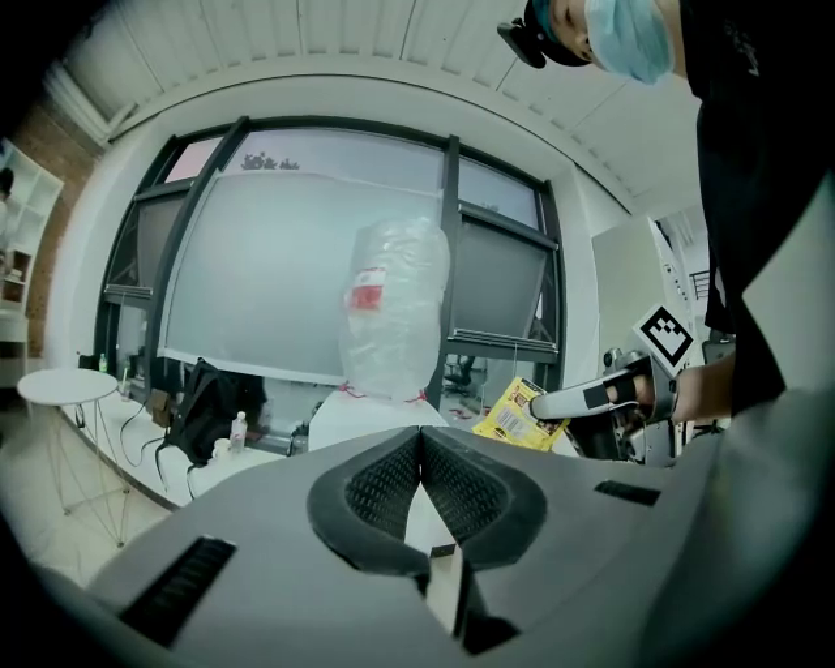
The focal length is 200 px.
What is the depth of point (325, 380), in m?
0.994
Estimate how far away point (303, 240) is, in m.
1.013
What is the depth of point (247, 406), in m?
0.887
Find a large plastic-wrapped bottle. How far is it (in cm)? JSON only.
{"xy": [389, 342], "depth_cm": 41.6}
